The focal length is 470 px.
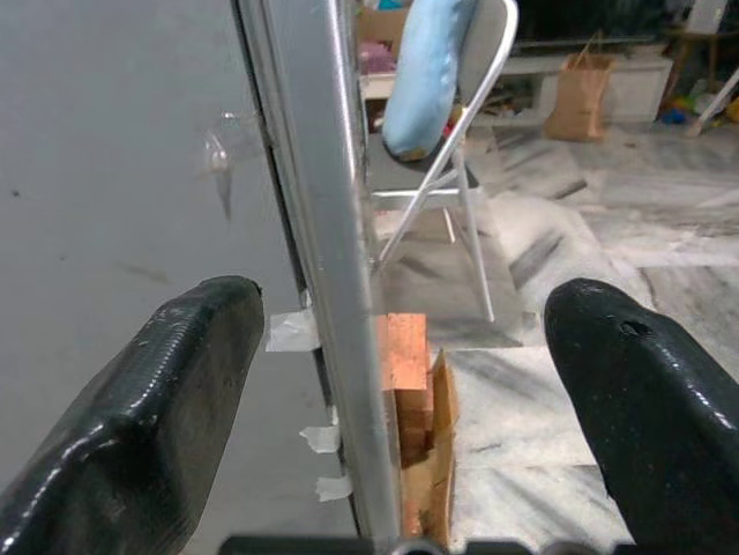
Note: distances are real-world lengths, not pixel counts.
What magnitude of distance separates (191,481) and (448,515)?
2.846 ft

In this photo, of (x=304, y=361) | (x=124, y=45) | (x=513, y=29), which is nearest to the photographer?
(x=124, y=45)

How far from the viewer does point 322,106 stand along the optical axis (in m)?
0.23

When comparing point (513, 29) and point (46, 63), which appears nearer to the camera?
point (46, 63)

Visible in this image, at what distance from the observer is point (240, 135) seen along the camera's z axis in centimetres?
24.2

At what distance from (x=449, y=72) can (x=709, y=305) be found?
3.090ft

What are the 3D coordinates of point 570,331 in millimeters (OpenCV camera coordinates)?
(39, 11, 91)

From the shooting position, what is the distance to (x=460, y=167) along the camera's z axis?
3.156 feet

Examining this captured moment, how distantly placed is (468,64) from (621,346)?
100.2 centimetres

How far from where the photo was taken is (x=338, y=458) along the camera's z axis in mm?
430

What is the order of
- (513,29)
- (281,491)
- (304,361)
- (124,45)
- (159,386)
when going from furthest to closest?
(513,29) → (281,491) → (304,361) → (124,45) → (159,386)

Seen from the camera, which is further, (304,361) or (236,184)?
(304,361)

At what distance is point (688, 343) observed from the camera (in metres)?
0.07

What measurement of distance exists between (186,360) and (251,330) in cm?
3.0

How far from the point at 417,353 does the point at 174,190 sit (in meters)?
0.73

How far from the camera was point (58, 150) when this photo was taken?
24.6 cm

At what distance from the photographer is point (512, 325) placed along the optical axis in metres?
1.25

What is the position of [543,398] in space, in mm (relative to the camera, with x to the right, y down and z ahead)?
(386, 276, 1057)

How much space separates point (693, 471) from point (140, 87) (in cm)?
25.2

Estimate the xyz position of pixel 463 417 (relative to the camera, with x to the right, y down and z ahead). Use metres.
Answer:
(0.202, 0.312, 1.032)

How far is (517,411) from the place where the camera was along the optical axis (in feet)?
3.39

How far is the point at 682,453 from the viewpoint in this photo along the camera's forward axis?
6.2 cm
